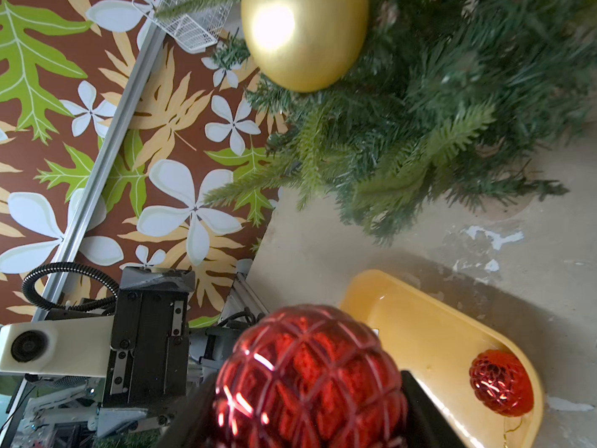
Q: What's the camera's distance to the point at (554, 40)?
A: About 153mm.
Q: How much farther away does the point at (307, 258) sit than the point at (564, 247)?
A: About 334mm.
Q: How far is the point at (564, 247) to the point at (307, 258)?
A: About 426mm.
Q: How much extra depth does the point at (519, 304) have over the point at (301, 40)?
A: About 190mm.
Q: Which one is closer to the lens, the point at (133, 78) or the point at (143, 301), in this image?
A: The point at (143, 301).
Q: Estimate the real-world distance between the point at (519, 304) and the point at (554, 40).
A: About 257mm.
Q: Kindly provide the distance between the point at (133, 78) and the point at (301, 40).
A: About 636mm.
